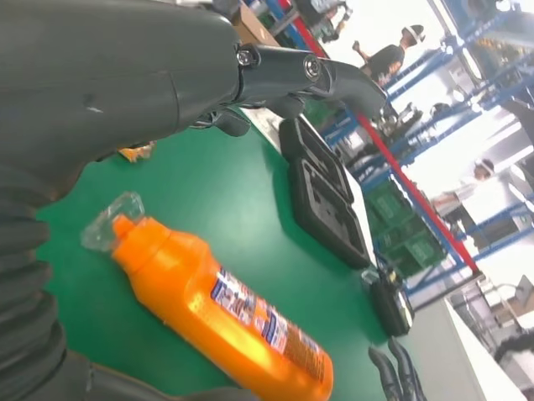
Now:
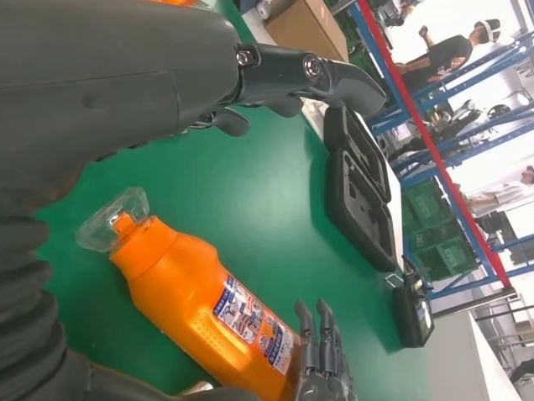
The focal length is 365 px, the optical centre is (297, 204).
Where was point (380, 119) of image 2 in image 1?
[332, 129]
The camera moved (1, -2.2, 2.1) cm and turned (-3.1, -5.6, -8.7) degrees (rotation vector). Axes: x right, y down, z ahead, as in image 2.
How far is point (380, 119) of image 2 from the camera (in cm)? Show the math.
Match in image 1: (332, 129)
Lens distortion: small
Without the rotation = (332, 129) rotated by (3.1, 5.6, 8.7) degrees = (382, 116)
Shift in y = 116 - 119 = -3 px, too small to triangulate
Estimated depth ≈ 297.9 cm
